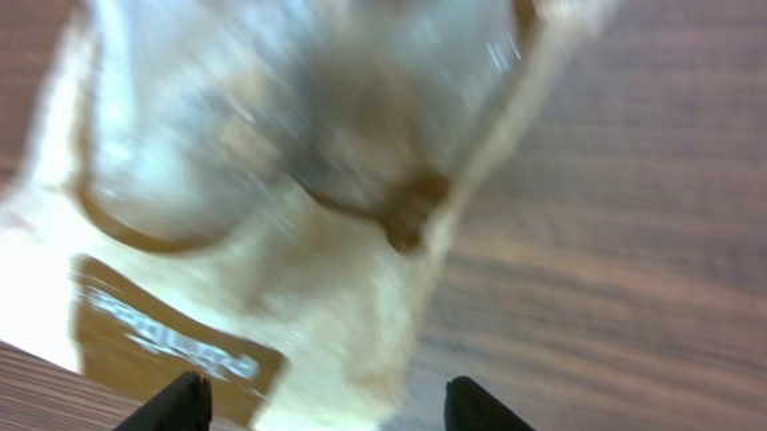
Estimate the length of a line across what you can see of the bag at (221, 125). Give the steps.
True size ≈ 14.3 cm
Edges: (61, 40), (450, 246)
Size in the image = sqrt((450 - 61)^2 + (246 - 40)^2) = 440 px
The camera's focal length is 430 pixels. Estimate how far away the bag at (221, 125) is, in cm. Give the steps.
Depth = focal length * true size / size in the image = 430 * 14.3 / 440 = 14.0 cm
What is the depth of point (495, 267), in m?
0.135
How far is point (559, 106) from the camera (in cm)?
11.9
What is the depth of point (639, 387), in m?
0.138
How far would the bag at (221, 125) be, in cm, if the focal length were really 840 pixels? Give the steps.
Depth = focal length * true size / size in the image = 840 * 14.3 / 440 = 27.3 cm
